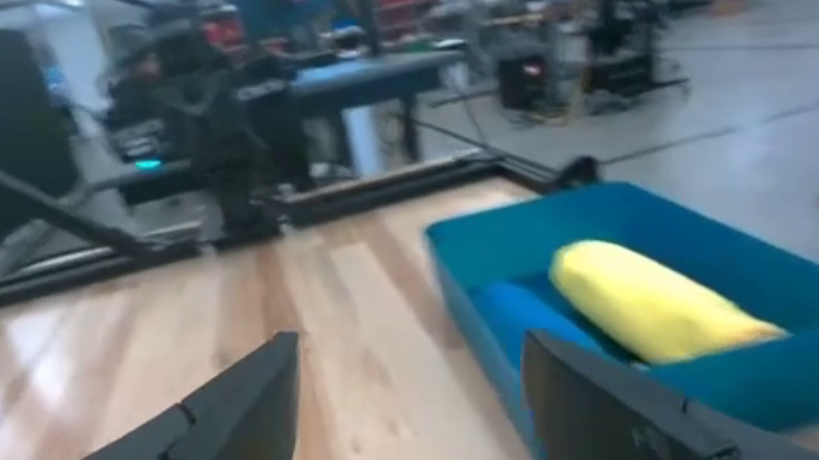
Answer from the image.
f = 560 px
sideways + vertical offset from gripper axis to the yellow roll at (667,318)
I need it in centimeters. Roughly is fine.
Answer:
18 cm right / 10 cm down
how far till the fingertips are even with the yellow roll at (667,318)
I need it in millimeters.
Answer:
206 mm
